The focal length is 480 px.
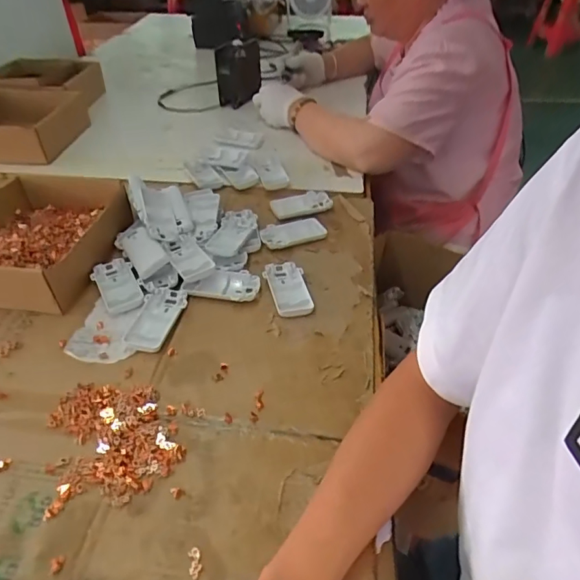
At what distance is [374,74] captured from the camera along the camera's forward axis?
3.660 feet

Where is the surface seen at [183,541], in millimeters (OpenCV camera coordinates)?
(-87, 205, 394)

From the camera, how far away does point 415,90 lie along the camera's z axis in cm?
75.7

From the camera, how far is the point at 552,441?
294mm

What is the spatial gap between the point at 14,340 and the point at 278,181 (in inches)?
17.36

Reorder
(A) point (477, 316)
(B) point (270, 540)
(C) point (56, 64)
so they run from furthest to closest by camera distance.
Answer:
(C) point (56, 64), (B) point (270, 540), (A) point (477, 316)

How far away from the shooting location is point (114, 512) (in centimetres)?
41.1

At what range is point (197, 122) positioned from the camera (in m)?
0.91

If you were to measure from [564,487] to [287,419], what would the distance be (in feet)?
0.84

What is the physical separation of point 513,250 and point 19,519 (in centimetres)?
44.2

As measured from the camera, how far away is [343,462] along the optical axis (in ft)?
1.34

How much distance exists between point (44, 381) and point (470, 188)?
75.6cm

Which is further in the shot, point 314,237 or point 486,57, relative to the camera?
point 486,57

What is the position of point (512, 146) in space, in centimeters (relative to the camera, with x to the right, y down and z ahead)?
(41.8, -27.0, 91.0)

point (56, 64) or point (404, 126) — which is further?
point (56, 64)

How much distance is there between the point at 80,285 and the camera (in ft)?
2.01

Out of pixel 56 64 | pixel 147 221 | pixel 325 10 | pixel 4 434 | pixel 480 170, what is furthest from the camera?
pixel 325 10

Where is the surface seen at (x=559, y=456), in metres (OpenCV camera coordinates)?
(0.161, 0.100, 0.289)

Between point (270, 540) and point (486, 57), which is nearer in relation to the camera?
point (270, 540)

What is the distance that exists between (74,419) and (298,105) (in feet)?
2.13

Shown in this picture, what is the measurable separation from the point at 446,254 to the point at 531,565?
2.394ft

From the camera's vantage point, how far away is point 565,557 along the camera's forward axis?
0.946ft

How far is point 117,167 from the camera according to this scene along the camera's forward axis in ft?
2.90
